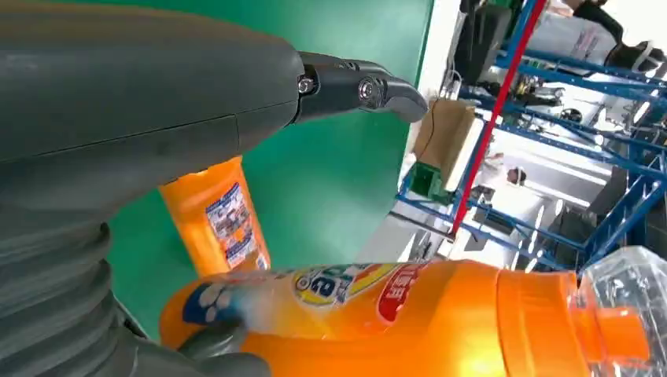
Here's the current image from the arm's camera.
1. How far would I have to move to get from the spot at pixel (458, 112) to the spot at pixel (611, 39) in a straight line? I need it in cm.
169.8cm
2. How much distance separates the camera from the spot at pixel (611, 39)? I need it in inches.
77.8in
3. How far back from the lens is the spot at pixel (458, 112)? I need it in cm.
103.1cm
